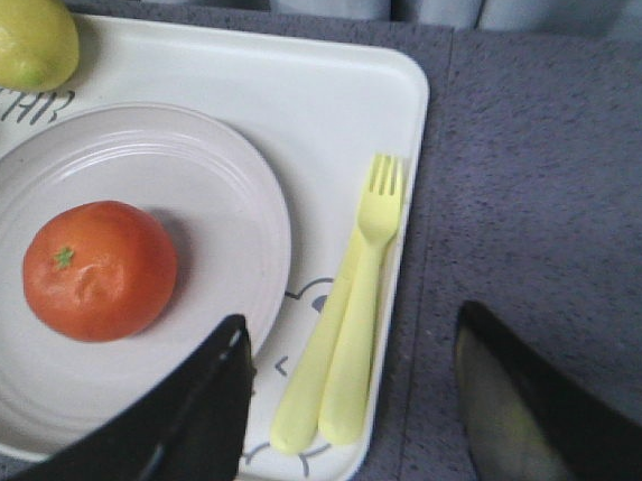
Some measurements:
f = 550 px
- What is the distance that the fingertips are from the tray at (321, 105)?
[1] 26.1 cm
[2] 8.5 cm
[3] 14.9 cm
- 1
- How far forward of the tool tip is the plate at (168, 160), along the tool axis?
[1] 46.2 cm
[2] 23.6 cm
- 2
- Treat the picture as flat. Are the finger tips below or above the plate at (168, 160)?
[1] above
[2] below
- 2
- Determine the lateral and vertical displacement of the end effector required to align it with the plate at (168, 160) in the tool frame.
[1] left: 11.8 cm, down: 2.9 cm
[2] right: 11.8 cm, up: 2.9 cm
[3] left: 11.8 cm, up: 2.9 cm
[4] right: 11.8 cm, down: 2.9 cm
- 1
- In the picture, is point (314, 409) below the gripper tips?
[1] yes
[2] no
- 1
